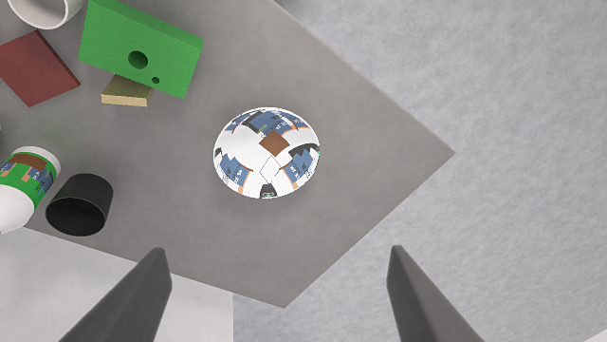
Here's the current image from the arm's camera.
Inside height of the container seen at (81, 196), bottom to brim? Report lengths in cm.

5.6

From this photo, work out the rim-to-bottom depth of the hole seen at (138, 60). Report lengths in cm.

4.2

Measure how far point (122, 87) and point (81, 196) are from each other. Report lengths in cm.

17.4

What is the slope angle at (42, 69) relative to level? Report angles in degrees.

0

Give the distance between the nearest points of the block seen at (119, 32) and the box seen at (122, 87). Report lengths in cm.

0.4

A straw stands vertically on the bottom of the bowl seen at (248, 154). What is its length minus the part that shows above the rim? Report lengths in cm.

5.5

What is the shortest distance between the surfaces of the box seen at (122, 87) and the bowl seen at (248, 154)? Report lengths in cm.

9.4

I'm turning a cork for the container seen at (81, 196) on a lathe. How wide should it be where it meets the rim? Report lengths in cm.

7.4

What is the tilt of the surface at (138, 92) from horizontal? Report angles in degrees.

90

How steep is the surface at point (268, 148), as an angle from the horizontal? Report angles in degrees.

0

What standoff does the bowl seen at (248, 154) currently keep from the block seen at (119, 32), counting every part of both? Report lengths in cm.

6.1

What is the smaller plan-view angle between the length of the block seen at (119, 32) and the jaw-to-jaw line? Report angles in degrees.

28

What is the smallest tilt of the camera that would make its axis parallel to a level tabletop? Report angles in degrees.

53

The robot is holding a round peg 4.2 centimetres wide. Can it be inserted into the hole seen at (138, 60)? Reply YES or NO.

NO.

